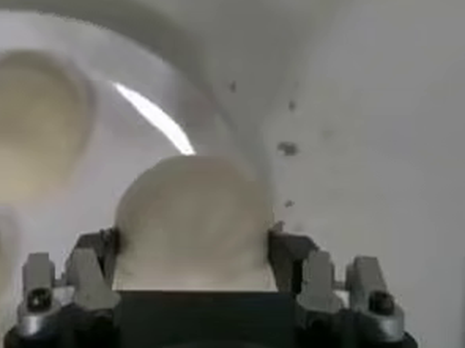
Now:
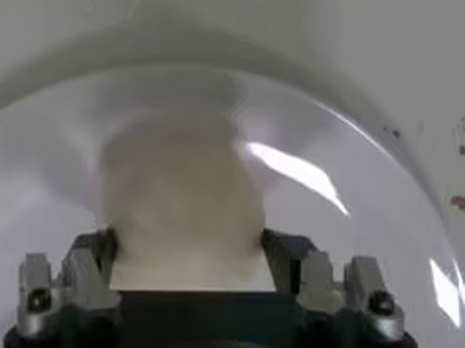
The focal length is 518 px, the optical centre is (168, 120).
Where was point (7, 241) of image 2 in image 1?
out of view
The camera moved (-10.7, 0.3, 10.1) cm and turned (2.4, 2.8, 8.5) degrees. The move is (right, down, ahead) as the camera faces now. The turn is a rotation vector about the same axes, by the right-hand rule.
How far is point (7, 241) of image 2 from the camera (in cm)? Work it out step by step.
Match in image 1: out of view, so can't triangulate
Estimated depth ≈ 22.9 cm
